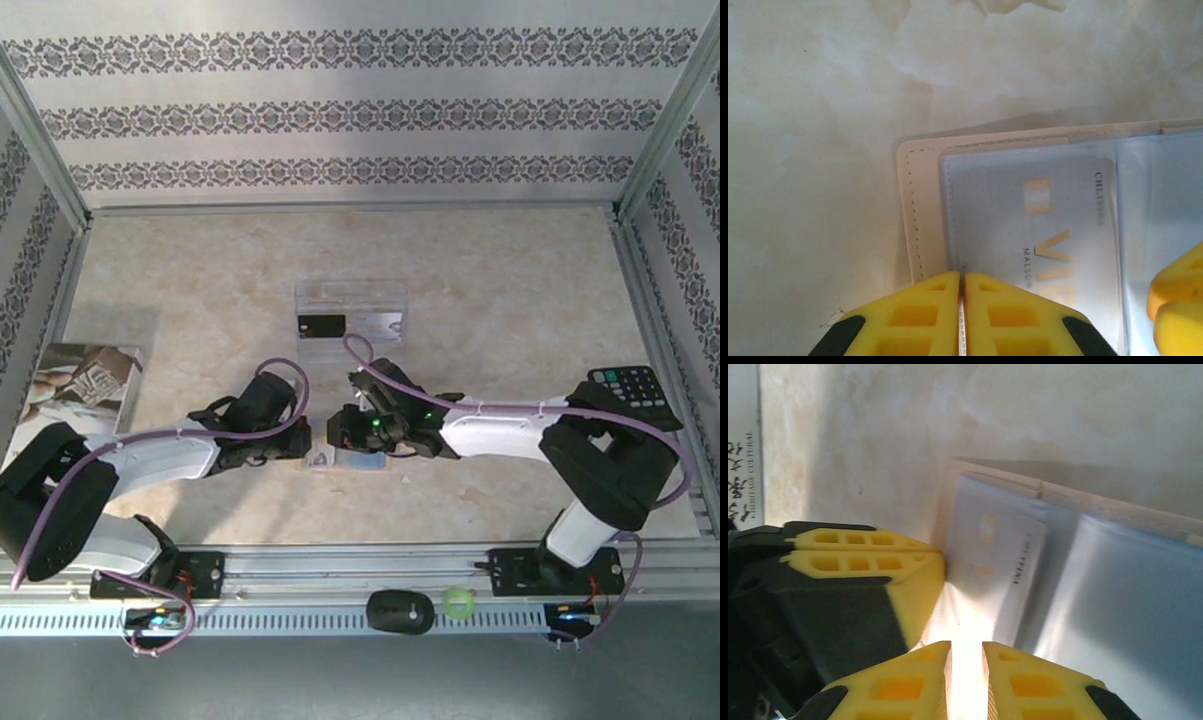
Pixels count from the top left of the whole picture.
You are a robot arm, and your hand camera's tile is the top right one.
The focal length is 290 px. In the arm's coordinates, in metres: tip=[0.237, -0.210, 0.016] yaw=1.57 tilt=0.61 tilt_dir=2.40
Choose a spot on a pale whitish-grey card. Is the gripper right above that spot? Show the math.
Pale whitish-grey card: pixel (1024, 222)
Going straight down, the gripper lands at: (957, 282)
Error right in the image ≈ 0.026 m
Error up in the image ≈ 0.019 m
Image right, in the arm's axes = (cos(yaw), sin(yaw)) = (cos(1.57), sin(1.57)) = (0.001, 1.000)
Image up, in the arm's axes = (-sin(yaw), cos(yaw)) = (-1.000, 0.001)
Move = error right * image right + error up * image up = 0.026 * (0.001, 1.000) + 0.019 * (-1.000, 0.001) = (-0.019, 0.026) m
Goal = tip + move = (0.237, -0.210) + (-0.019, 0.026) = (0.218, -0.184) m
Length of the move = sqrt((-0.019)^2 + 0.026^2) = 0.032 m
Lined up (within 0.02 m)? 0.032 >= 0.02, so no
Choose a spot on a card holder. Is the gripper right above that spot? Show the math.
Card holder: pixel (923, 215)
Going straight down, the gripper lands at: (957, 282)
Error right in the image ≈ -0.012 m
Error up in the image ≈ 0.023 m
Image right, in the arm's axes = (cos(yaw), sin(yaw)) = (cos(1.57), sin(1.57)) = (0.001, 1.000)
Image up, in the arm's axes = (-sin(yaw), cos(yaw)) = (-1.000, 0.001)
Move = error right * image right + error up * image up = -0.012 * (0.001, 1.000) + 0.023 * (-1.000, 0.001) = (-0.023, -0.012) m
Goal = tip + move = (0.237, -0.210) + (-0.023, -0.012) = (0.214, -0.222) m
Length of the move = sqrt((-0.023)^2 + (-0.012)^2) = 0.026 m
Lined up (within 0.02 m)? 0.026 >= 0.02, so no
